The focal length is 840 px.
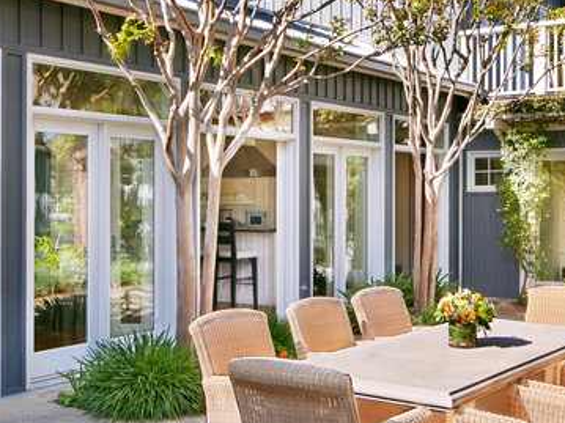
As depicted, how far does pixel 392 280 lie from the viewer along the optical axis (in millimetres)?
9771

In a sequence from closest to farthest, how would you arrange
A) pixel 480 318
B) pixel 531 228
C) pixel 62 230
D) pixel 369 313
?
pixel 480 318, pixel 369 313, pixel 62 230, pixel 531 228

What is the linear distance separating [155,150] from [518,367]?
3.99 metres

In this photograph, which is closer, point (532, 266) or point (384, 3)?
point (384, 3)

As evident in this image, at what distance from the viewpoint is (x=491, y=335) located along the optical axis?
4.70m

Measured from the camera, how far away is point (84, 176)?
21.1 ft

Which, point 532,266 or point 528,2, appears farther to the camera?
point 532,266

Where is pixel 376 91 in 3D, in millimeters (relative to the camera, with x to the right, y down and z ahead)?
(1106, -1394, 9740)

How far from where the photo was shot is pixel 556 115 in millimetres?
10508

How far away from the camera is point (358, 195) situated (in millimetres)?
9706

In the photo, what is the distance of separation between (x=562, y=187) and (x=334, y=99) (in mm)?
4006

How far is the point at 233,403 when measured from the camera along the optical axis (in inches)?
147

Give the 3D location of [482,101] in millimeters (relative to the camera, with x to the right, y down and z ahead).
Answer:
(2650, -1459, 10978)

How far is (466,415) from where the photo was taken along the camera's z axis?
3143 mm

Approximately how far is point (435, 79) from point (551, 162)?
8.37ft

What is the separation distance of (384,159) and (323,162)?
125cm

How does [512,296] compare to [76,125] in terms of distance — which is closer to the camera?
[76,125]

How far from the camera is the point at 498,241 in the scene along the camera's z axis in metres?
11.4

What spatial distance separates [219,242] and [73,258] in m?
2.50

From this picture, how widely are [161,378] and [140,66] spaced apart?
8.17 feet

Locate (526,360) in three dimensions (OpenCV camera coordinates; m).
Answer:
(1.18, 0.72, 3.98)

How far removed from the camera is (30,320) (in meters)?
5.97

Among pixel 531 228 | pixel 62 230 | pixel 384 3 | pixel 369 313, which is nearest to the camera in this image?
pixel 369 313
